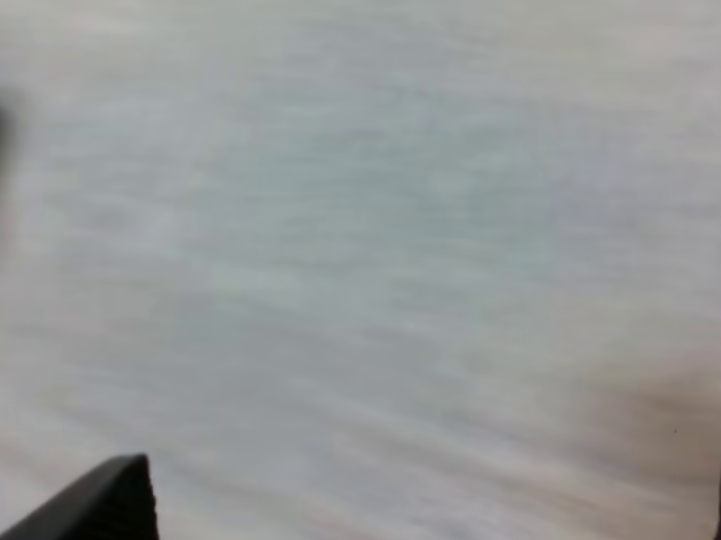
**Question:** Please give distance of point (x=181, y=436) from point (x=691, y=93).
Options: 248 mm | 167 mm
**Answer:** 248 mm

**Question:** Please give distance of point (x=656, y=60) from point (x=321, y=323).
Options: 165 mm | 93 mm | 52 mm | 294 mm
**Answer:** 165 mm

**Question:** Please give distance of point (x=359, y=161) from point (x=647, y=200).
Options: 30 mm | 76 mm | 122 mm | 48 mm
**Answer:** 122 mm

**Question:** quick check: point (x=321, y=323) or point (x=647, y=200) closer to cam?
Options: point (x=647, y=200) | point (x=321, y=323)
**Answer:** point (x=647, y=200)

**Question:** Looking at this photo, what's the depth of point (x=181, y=436)?
Options: 160 mm | 767 mm | 73 mm | 351 mm
**Answer:** 351 mm

**Question:** camera to point (x=656, y=60) distance pls
Options: 297 mm | 582 mm
**Answer:** 297 mm

